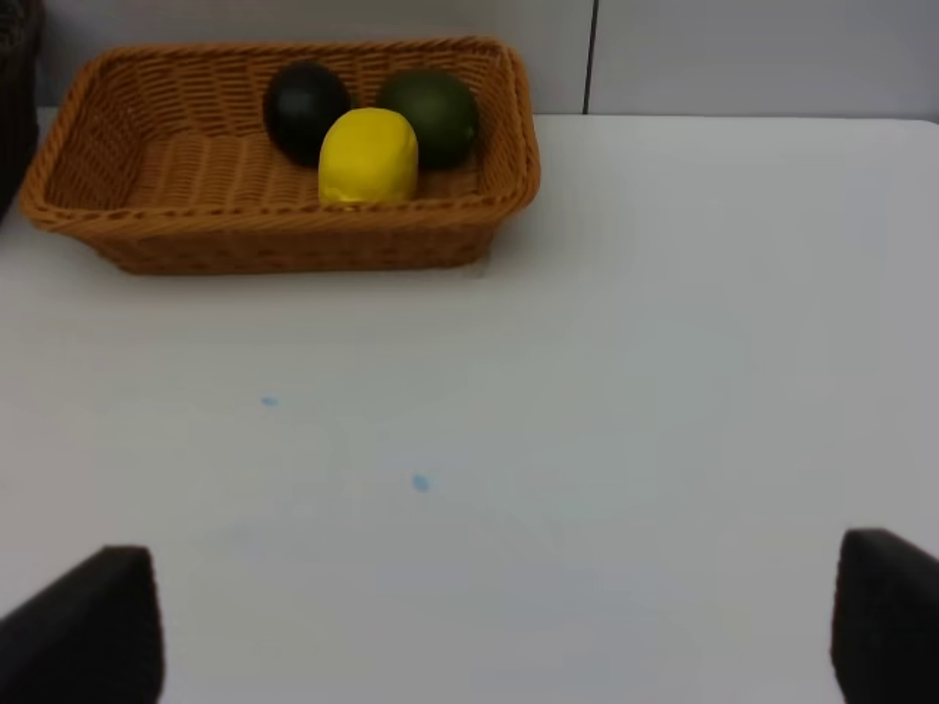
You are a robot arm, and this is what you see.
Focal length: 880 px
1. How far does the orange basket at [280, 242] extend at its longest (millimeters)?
approx. 291 mm
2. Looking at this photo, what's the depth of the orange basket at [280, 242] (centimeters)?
approx. 50.5 cm
